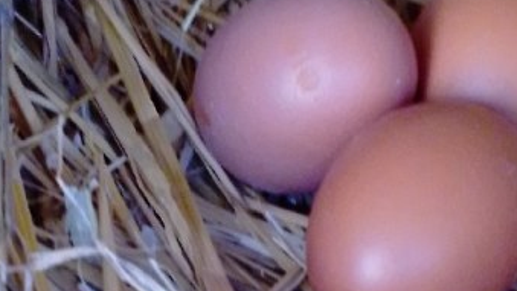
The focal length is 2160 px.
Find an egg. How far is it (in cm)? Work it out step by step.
Position in the image: (299, 81)
Opposite edges: (211, 151), (391, 11)
Span in pixels = √((391 - 211)² + (151 - 11)²) = 228 px
Physical span ≈ 4.9 cm
Distance = focal length × physical span / span in pixels = 2160 × 4.9 / 228 = 46.4 cm
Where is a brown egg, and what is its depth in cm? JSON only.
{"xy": [423, 220], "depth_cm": 43.6}
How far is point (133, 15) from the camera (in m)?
0.481
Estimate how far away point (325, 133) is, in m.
0.465
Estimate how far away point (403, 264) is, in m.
0.438
